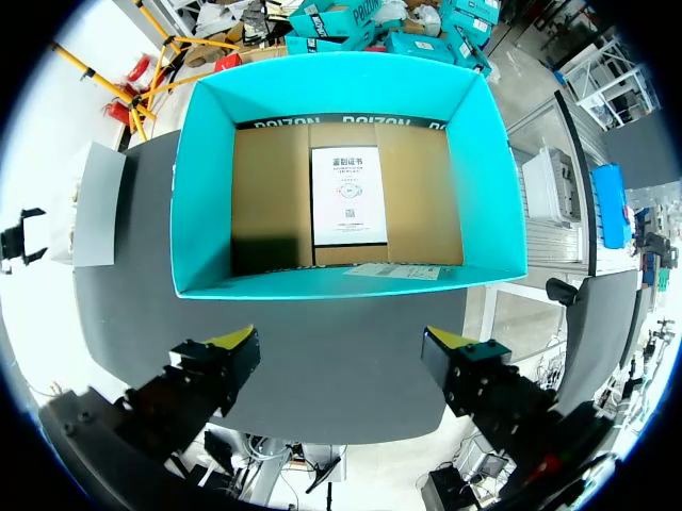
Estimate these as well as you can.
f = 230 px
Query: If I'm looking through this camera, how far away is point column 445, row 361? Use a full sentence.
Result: Looking through the camera, point column 445, row 361 is about 8.2 cm away.
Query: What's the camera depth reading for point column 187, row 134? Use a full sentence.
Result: The z-distance from the camera to point column 187, row 134 is 19.8 cm.
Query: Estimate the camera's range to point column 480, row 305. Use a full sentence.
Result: The distance from the camera to point column 480, row 305 is 113.0 cm.
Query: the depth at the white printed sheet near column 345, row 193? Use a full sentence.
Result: The distance between the lens and the white printed sheet near column 345, row 193 is 34.6 cm.
